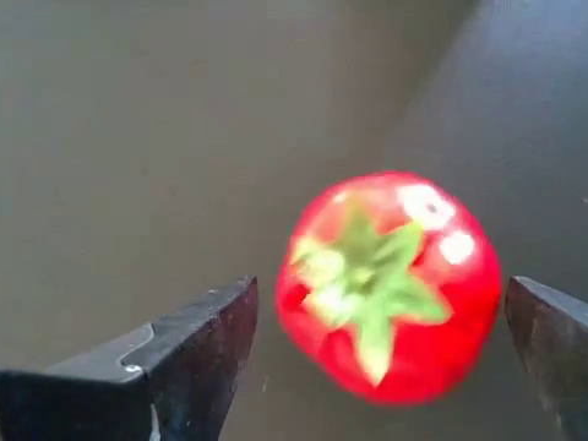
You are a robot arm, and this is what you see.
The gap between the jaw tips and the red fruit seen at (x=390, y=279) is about 0.011 m.
